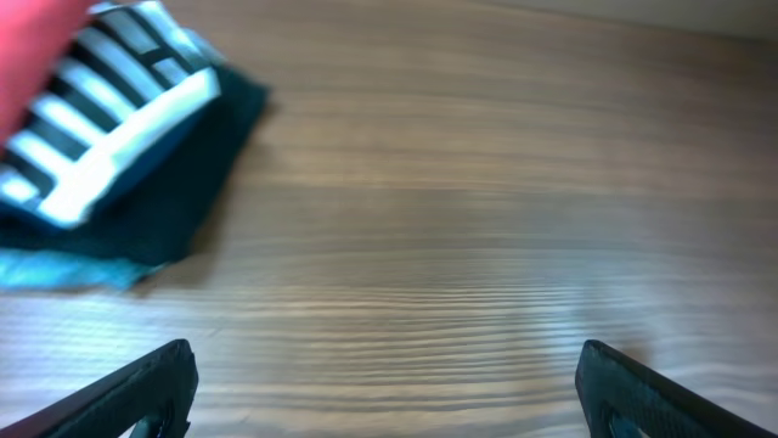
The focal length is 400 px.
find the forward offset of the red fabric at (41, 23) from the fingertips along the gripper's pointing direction 0.203 m or so.
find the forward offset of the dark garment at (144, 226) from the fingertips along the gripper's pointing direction 0.218 m or so.
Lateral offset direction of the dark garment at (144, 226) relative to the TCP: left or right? I'd say left.
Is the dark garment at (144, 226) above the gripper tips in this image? Yes.
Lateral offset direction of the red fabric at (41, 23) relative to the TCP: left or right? The red fabric at (41, 23)? left.
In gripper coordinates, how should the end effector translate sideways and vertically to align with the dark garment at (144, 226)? Move the gripper 0.203 m left and 0.075 m down.
